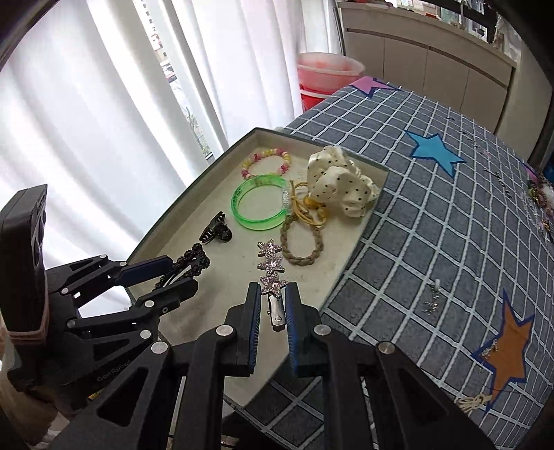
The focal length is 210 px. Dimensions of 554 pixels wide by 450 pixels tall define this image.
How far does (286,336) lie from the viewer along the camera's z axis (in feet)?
0.594

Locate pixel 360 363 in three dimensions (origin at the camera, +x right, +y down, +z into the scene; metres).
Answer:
(0.033, 0.046, 0.063)

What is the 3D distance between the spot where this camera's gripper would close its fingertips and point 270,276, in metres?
0.012

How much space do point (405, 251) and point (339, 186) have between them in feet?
0.343

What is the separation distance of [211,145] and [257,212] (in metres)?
0.583

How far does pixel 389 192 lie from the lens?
242 millimetres

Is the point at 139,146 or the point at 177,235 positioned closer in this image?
the point at 177,235

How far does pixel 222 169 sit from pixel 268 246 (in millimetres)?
191

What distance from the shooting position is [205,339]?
0.072 m

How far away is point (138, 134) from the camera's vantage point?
429mm

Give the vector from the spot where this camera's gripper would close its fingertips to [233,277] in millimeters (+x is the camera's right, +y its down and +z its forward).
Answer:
(-41, 7, 90)

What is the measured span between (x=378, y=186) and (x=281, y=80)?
81.7 centimetres

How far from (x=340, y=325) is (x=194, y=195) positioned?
0.235 metres

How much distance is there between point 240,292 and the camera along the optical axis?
21.0cm

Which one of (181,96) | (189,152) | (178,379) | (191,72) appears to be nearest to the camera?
(178,379)

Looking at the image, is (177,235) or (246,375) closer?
(246,375)

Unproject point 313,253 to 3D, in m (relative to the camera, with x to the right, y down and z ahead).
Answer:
(0.043, 0.017, 0.210)

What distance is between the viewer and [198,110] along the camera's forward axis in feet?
1.883

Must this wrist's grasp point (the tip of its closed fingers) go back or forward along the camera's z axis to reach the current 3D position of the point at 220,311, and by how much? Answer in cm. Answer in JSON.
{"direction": "forward", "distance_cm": 7.4}

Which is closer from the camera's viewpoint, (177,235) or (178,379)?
(178,379)

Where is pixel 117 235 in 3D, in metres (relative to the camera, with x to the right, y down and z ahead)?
(-0.458, -0.004, 0.513)

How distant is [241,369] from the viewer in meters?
0.065

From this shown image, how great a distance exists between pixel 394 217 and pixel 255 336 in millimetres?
218

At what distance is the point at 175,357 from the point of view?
0.067 m

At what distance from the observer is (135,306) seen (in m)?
0.122

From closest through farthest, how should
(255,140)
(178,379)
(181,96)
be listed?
(178,379) → (255,140) → (181,96)

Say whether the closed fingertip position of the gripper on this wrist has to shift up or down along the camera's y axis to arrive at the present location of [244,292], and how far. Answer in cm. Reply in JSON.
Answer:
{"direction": "down", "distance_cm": 2.0}
